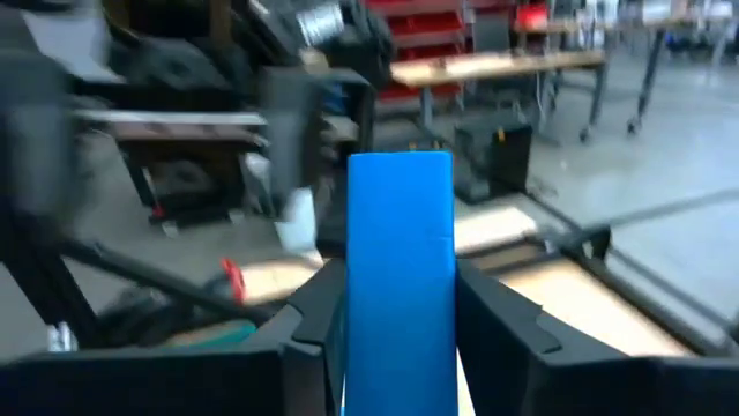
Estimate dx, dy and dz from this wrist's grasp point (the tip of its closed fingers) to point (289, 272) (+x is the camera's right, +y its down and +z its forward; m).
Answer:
(-0.157, 0.093, 0.571)

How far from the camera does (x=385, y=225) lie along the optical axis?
0.103m

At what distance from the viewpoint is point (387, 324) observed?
0.097 metres

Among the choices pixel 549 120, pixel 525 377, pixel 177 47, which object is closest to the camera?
pixel 525 377

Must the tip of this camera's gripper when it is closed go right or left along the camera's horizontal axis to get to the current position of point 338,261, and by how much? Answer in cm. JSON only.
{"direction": "left", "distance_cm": 1.9}

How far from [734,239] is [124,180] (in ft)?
14.914

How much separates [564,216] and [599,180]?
708mm

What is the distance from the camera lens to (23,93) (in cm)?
12.6

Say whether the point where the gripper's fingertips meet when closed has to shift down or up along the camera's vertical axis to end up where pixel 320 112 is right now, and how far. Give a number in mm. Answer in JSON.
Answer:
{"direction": "up", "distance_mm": 64}

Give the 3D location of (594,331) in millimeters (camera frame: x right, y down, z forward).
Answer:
(305, 164, 504)

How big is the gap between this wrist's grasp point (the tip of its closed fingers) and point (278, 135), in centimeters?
7.7

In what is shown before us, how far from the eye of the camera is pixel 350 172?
0.107 meters

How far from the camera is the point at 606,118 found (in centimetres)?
383.0

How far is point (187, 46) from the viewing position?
0.172 m

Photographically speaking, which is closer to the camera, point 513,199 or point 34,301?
point 34,301

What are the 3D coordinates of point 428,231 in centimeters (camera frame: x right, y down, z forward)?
(1.6, 0.6, 10.1)

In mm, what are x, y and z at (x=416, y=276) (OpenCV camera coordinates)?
(12, 17, 99)

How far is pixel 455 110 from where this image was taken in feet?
13.574

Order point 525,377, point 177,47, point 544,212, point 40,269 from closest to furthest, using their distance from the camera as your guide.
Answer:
1. point 525,377
2. point 177,47
3. point 40,269
4. point 544,212

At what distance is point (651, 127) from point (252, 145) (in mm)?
4408

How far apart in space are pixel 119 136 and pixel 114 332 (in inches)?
19.19

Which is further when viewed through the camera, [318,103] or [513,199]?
[513,199]

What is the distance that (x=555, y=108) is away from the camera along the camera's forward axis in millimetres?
4209

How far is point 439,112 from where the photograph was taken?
4.123m

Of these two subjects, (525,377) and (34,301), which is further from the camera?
(34,301)

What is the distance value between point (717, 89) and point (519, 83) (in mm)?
2516

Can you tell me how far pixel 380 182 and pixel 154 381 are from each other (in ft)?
0.255
